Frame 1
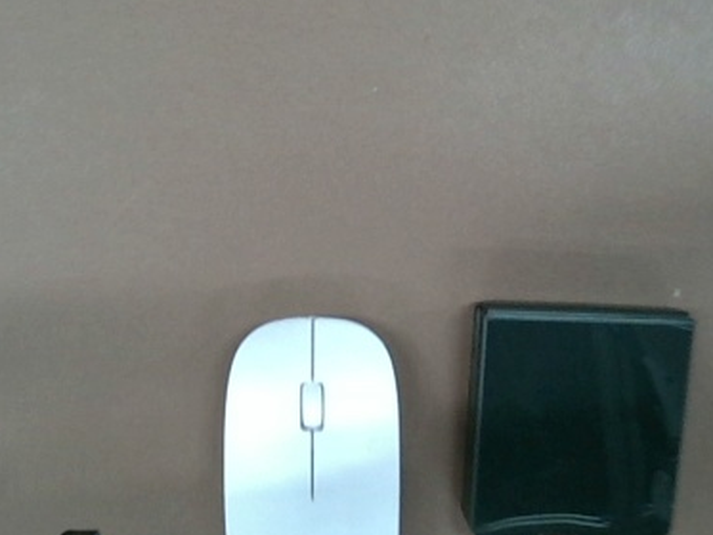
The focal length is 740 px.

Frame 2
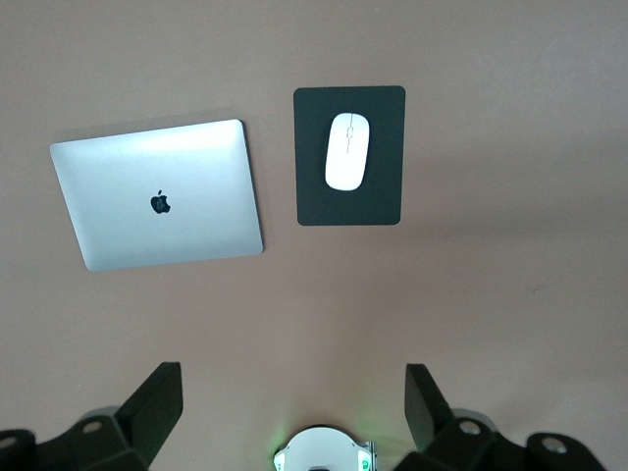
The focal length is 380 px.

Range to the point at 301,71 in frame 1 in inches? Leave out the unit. 9.6
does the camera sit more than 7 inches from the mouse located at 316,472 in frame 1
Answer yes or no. Yes.
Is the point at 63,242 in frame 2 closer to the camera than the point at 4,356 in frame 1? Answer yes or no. No.
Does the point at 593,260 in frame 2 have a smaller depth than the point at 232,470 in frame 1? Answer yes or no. No.
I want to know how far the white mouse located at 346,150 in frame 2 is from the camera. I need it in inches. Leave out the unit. 21.8
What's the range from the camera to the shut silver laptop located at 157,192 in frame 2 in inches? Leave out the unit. 23.5
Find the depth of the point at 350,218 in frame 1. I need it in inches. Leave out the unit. 9.8
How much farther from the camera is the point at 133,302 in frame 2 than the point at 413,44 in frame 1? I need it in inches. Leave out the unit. 16.5
